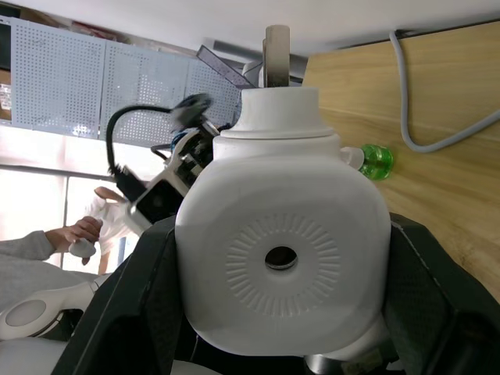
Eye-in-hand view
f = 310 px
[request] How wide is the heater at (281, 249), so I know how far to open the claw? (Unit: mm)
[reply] The width of the heater at (281, 249) is 54 mm.
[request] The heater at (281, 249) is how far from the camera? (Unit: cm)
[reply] The camera sees the heater at (281, 249) at a depth of 8.1 cm.
